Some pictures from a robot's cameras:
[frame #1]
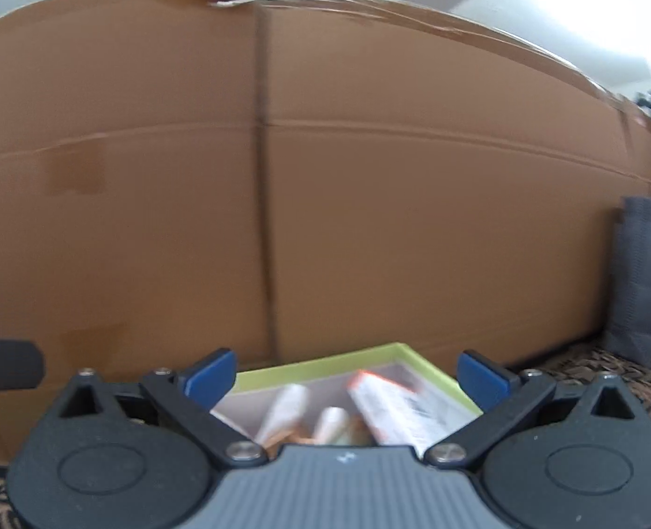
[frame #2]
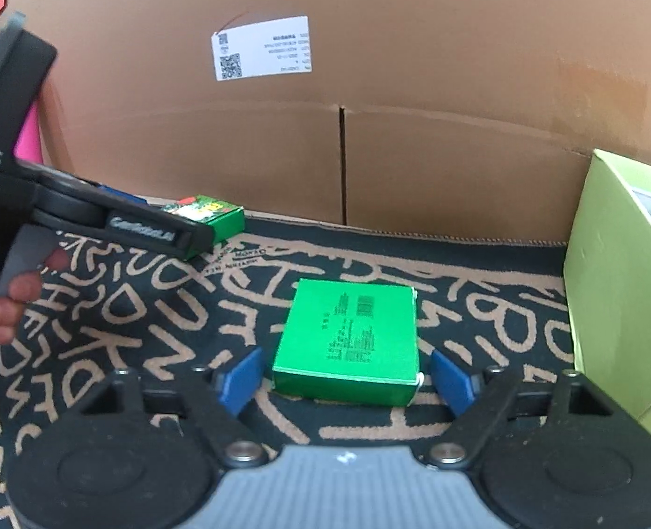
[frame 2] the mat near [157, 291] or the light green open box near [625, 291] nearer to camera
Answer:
The light green open box.
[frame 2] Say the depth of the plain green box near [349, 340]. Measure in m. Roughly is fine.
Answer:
0.14 meters.
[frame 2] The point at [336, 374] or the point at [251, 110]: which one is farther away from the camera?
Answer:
The point at [251, 110].
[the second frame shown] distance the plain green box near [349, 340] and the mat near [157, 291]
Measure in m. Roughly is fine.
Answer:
0.15 meters.
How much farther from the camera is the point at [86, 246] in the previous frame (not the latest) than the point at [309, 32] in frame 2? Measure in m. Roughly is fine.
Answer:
0.04 meters.
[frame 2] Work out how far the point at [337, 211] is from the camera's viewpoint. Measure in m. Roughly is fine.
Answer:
0.28 meters.
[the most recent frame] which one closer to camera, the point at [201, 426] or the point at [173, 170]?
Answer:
The point at [201, 426].
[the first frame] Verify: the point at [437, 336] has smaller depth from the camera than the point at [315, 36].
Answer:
No.
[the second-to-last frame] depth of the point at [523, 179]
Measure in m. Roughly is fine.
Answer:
0.35 meters.
